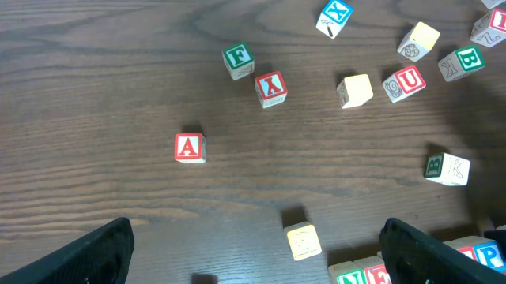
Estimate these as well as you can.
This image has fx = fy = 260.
Vertical direction in the photo, the yellow-faced cube at <301, 232> to the green-lettered cube at <238, 56>: up.
The correct sideways move for the gripper to avoid the green-lettered cube at <238, 56> is to the right.
To line up with the gripper, the yellow-faced cube at <301, 232> should be shifted sideways, as seen in the image, to the left.
